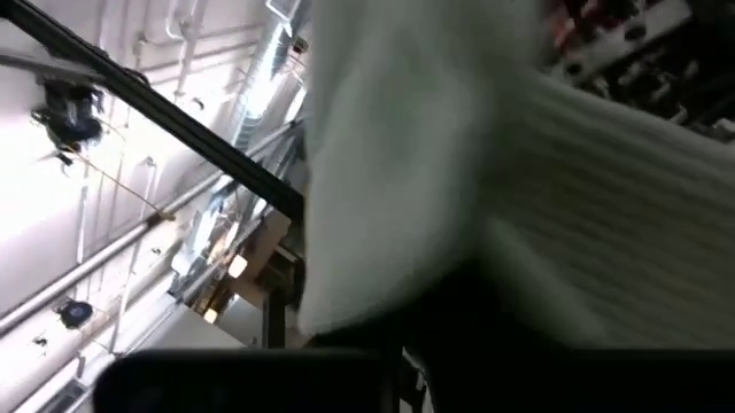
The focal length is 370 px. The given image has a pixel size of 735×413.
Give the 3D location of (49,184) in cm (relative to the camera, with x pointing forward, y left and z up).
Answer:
(261.1, 227.9, 18.1)

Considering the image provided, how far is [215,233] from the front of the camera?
466.7cm

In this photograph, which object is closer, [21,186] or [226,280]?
[21,186]

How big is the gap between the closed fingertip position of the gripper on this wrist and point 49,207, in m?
3.545

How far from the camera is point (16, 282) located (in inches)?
112.70

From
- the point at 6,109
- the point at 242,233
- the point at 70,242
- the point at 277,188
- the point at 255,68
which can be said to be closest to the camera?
the point at 277,188

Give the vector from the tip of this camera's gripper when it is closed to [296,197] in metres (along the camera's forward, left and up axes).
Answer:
(0.481, 0.126, 0.037)

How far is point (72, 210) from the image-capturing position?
115.65 inches

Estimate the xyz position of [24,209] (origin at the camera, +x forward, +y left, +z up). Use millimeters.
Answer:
(2549, 2399, 1)

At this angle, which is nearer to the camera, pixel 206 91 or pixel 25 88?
pixel 25 88

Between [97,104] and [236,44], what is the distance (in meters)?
1.498

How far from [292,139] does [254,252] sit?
1.529m

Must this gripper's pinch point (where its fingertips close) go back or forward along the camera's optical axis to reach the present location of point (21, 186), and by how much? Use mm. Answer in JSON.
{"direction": "forward", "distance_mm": 2318}

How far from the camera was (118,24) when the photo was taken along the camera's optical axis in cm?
234.6

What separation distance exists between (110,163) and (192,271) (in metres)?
2.025

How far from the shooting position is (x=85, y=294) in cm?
371.2

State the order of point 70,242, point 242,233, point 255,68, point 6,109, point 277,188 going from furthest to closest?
point 242,233 > point 255,68 > point 70,242 > point 6,109 > point 277,188

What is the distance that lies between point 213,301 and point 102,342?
47.41 inches

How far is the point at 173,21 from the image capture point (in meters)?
2.732

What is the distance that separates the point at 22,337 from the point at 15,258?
41.05 inches

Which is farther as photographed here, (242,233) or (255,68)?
(242,233)

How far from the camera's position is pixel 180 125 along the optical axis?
1.864ft

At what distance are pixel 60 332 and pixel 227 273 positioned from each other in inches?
67.33

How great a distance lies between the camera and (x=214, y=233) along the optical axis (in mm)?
4667

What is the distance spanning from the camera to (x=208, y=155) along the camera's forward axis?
1.887 feet

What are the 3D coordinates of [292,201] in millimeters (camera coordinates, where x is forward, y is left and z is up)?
(589, 122, 13)

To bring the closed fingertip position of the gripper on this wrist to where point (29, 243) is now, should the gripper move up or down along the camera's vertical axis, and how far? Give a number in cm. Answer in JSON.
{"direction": "down", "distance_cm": 24.0}
